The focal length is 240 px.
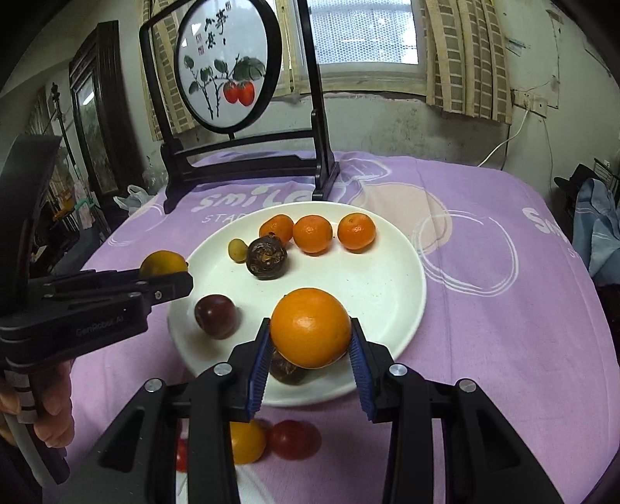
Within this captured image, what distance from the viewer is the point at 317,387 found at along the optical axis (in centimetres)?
15.3

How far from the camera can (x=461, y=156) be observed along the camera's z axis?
791 mm

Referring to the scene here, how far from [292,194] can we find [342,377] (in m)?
0.314

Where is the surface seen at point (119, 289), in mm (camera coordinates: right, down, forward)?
(-98, 13, 93)

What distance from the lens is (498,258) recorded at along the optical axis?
0.735 ft

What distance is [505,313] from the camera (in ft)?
0.582

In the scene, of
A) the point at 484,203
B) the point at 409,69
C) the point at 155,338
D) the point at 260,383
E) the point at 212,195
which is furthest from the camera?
the point at 409,69

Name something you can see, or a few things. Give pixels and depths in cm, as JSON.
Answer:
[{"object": "dark red plum", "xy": [215, 316], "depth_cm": 18.9}, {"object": "orange", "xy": [311, 328], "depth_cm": 9.5}]

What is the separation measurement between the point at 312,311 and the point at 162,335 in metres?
0.213

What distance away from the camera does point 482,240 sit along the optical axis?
24.8cm

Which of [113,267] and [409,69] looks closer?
[113,267]

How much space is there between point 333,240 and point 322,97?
22.5 centimetres

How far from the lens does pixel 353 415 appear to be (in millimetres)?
152

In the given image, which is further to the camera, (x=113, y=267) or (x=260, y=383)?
(x=113, y=267)

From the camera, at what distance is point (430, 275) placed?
9.09 inches

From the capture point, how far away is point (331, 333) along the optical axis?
0.311ft

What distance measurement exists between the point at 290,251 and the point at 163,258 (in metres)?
0.157

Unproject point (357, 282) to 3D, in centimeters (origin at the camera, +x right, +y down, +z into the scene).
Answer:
(4.6, 1.9, 23.9)
